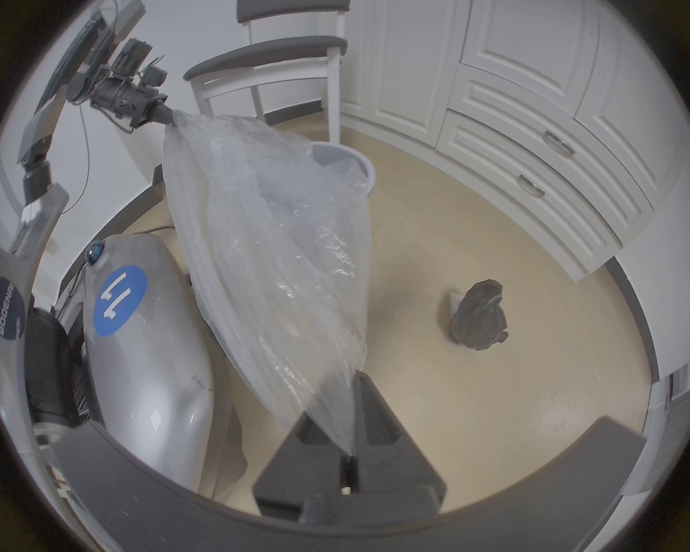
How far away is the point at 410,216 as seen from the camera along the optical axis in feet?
1.783

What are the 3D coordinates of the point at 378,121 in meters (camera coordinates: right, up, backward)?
(0.164, 0.766, -0.748)

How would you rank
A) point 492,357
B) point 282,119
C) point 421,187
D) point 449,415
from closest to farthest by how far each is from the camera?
point 449,415 < point 492,357 < point 421,187 < point 282,119

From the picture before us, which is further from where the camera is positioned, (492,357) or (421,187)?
(421,187)

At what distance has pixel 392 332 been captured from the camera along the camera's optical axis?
37.1 centimetres

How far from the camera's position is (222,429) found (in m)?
0.137

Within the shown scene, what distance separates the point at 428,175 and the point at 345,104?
0.645 meters

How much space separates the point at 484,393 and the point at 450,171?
0.807 meters

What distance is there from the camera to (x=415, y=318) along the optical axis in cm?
38.6

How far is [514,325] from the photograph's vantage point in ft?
1.216

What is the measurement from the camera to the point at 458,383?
316 mm

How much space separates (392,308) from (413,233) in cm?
24.1

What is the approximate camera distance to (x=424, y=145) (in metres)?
0.681

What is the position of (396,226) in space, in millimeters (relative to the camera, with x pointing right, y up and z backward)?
(148, 146, -520)

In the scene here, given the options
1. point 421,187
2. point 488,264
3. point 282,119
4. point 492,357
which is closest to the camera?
point 492,357

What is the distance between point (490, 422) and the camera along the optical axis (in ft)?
0.879

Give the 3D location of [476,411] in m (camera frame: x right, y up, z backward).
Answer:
(0.273, -0.279, -0.284)

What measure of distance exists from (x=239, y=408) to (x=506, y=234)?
3.007 ft

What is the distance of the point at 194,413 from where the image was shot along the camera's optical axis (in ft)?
0.366

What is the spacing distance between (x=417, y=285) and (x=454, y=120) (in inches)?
25.59

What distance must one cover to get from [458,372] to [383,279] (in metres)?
0.263

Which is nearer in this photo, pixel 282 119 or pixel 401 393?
pixel 401 393

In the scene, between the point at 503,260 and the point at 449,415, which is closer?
the point at 449,415
